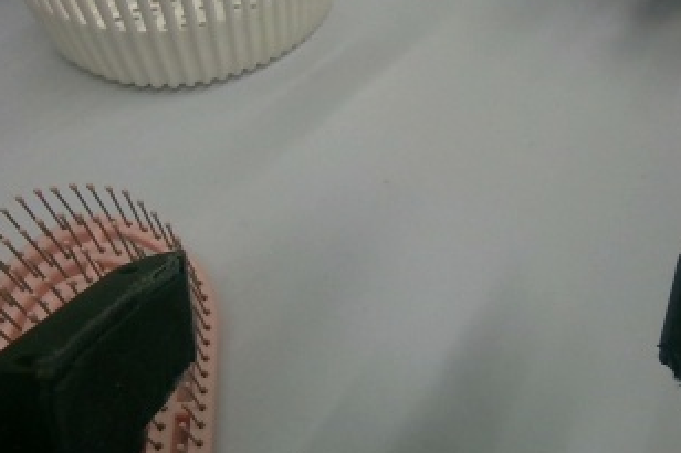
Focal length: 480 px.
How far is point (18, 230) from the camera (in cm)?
16.7
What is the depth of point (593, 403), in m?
0.15
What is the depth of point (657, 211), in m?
0.20
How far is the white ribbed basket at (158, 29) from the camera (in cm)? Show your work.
Physical size ≈ 11.5 cm
Edge pixels: (47, 29), (312, 29)
Size in the image = 312 - 47 = 265 px
Depth = focal length · physical size / size in the image = 480 · 11.5 / 265 = 20.8 cm
